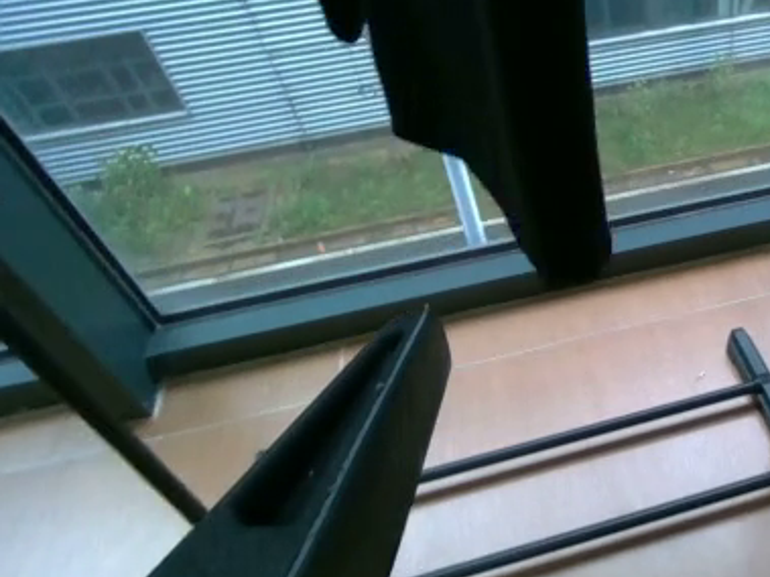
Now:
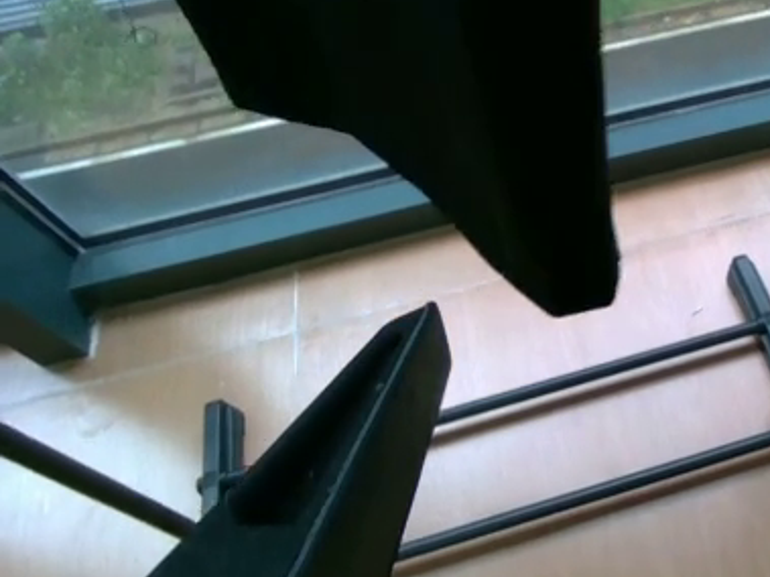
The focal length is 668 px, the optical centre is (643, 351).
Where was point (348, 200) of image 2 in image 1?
[392, 286]
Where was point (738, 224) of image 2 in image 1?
[735, 305]
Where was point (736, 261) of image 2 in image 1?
[734, 333]
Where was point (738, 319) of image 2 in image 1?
[736, 381]
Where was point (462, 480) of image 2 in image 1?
[484, 520]
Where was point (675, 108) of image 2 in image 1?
[677, 213]
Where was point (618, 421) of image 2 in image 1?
[628, 468]
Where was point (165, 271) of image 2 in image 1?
[229, 343]
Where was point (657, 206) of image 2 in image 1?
[664, 292]
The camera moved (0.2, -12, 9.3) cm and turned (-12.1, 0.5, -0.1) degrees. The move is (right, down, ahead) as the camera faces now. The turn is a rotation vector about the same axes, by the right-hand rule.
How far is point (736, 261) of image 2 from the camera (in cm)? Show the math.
In image 1: (734, 333)
Lens distortion: small
Without the rotation = (734, 333) rotated by (12.1, -0.5, 0.1) degrees = (731, 189)
Shift in y = 189 - 261 = -72 px
Pixels from centre = 189 - 351 = -162 px
Depth = (focal length * move down - pixels from centre * move ahead) / shift = (668 * (-12) - (-162) * 9.3) / (-72) = (-8016 - (-1506.6)) / (-72) = -6509.4 / (-72) = 90.4 cm
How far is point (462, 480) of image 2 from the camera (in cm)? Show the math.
In image 1: (484, 520)
Lens distortion: small
Without the rotation = (484, 520) rotated by (12.1, -0.5, 0.1) degrees = (482, 375)
Shift in y = 375 - 480 = -105 px
Pixels from centre = 375 - 351 = 24 px
Depth = (focal length * move down - pixels from centre * move ahead) / shift = (668 * (-12) - 24 * 9.3) / (-105) = (-8016 - 223.2) / (-105) = -8239.2 / (-105) = 78.5 cm
